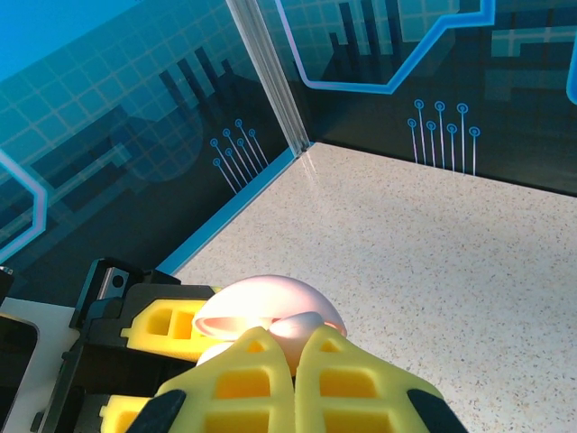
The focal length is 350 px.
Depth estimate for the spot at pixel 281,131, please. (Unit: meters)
0.876 meters
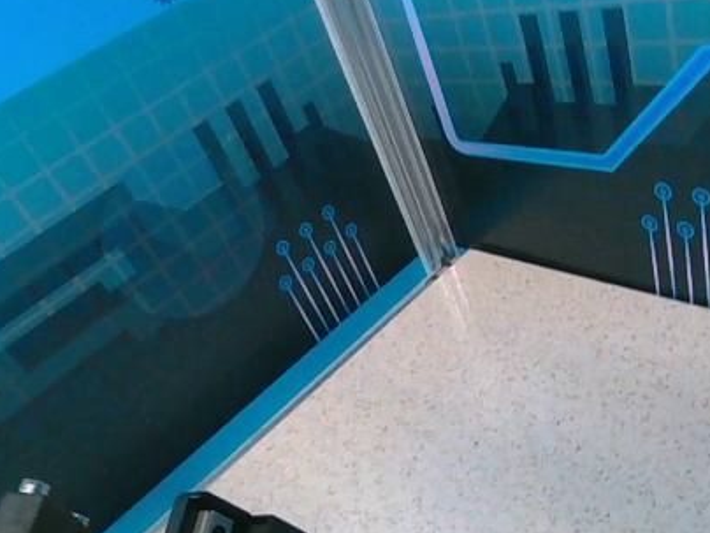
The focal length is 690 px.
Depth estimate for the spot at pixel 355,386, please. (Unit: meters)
0.767 meters
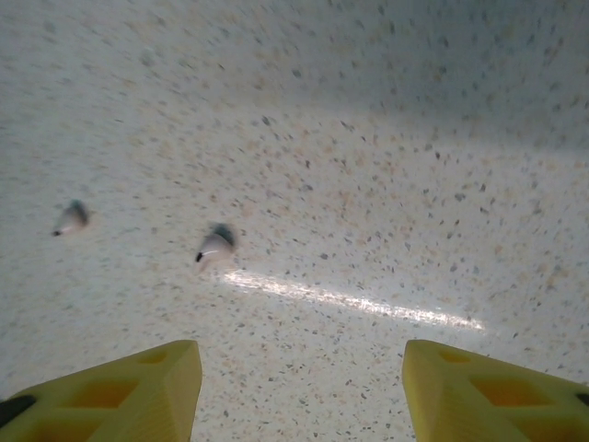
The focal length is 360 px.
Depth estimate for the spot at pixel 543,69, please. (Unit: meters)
0.139 meters
